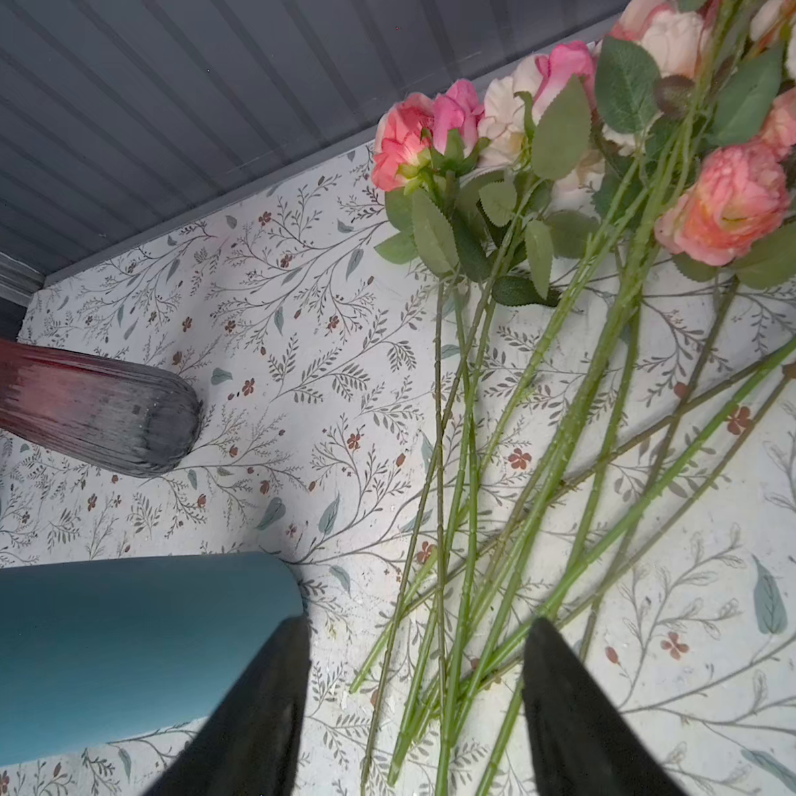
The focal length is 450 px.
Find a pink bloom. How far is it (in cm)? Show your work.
Location: (733, 205)
Opposite edges: (697, 182), (765, 234)
Apparent span = √((765 - 697)² + (234 - 182)²) = 86 px
Real span ≈ 4.9 cm
Distance from the camera = focal length · real span / apparent span = 450 · 4.9 / 86 = 25.6 cm
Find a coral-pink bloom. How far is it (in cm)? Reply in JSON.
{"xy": [459, 109], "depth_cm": 36.1}
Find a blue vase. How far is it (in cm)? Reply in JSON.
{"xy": [34, 661], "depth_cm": 19.5}
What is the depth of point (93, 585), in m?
0.232
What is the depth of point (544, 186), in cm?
32.0
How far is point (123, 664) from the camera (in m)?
0.225
